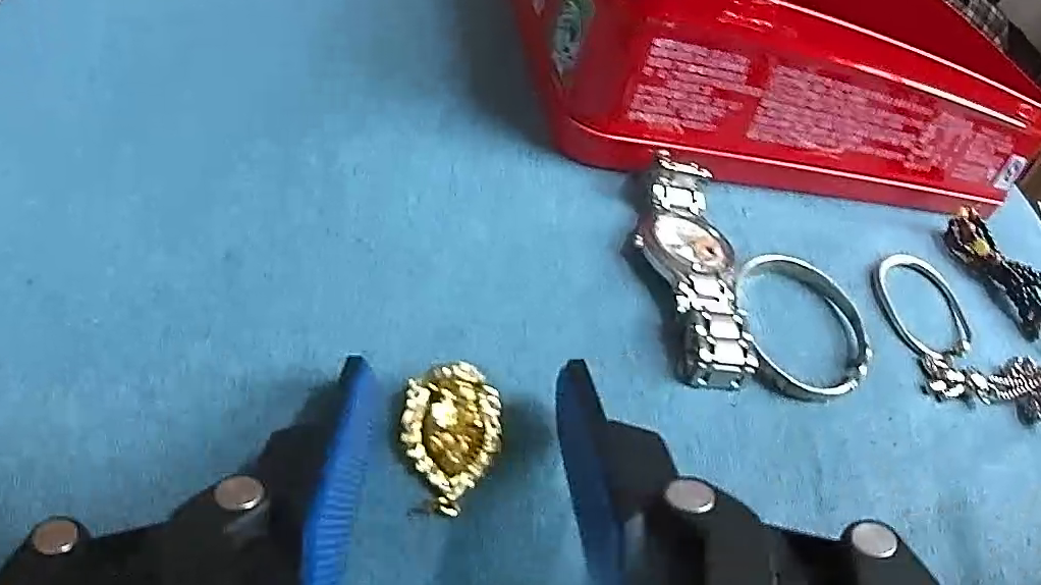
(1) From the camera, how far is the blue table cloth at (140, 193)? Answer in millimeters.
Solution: around 151 mm
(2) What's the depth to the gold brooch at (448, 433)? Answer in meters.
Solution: around 0.114 m
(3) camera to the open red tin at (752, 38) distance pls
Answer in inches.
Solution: around 6.3 in
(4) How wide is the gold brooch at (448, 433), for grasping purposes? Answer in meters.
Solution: around 0.020 m
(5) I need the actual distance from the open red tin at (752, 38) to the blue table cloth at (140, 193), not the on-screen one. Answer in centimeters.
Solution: around 17.5 cm
